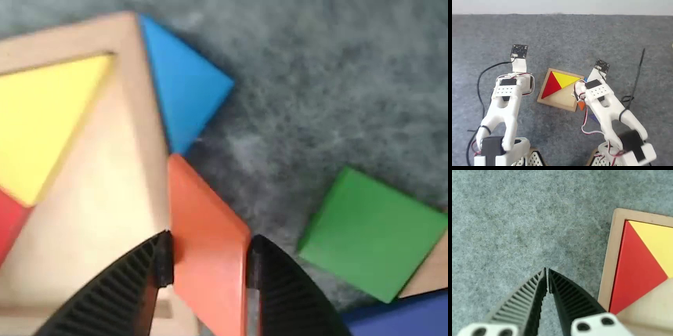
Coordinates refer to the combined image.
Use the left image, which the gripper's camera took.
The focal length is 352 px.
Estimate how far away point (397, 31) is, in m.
0.108
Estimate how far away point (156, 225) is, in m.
0.138
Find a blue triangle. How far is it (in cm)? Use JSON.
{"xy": [182, 86], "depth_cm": 11.7}
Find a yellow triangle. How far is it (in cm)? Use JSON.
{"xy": [16, 117], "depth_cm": 13.4}
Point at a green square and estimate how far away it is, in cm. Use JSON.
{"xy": [370, 234], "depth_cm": 12.0}
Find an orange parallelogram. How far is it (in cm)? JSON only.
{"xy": [209, 250], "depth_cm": 11.4}
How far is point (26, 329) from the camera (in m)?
0.168
